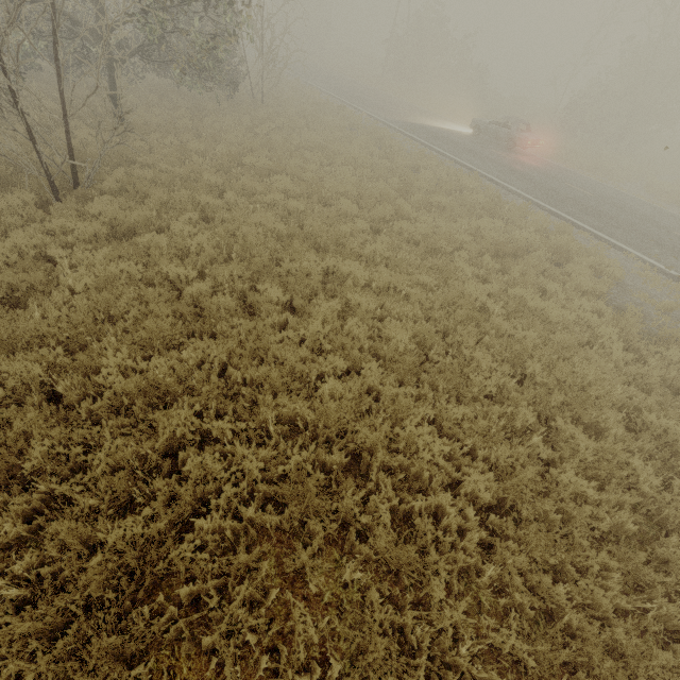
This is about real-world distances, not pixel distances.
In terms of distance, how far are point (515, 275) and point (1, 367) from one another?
31.7 feet

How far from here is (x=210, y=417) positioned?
180 inches

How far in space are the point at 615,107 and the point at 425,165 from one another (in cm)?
1991

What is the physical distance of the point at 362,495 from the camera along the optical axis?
4.04 m

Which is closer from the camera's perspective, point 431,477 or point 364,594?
point 364,594

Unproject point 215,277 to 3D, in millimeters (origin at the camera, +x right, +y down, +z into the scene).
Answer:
(-2583, -1286, 7035)

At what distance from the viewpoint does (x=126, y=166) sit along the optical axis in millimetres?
10328

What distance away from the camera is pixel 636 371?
6488 mm

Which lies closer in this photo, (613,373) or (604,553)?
(604,553)

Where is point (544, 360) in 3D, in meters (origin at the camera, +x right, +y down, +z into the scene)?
(3.68, 0.37, 6.11)

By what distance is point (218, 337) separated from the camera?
579 centimetres

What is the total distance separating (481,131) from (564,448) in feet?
72.2

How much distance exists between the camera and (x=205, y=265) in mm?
7082

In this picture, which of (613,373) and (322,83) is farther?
(322,83)

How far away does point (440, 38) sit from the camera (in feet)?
111

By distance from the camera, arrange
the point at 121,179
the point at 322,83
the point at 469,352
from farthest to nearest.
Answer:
1. the point at 322,83
2. the point at 121,179
3. the point at 469,352

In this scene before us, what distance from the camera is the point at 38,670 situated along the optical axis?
105 inches

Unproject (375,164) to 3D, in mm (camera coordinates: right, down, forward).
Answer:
(1520, -7507, 14516)

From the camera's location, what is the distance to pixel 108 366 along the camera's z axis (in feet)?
14.9

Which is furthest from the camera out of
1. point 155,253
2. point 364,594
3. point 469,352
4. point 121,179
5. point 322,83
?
point 322,83

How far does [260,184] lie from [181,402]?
8.09 m
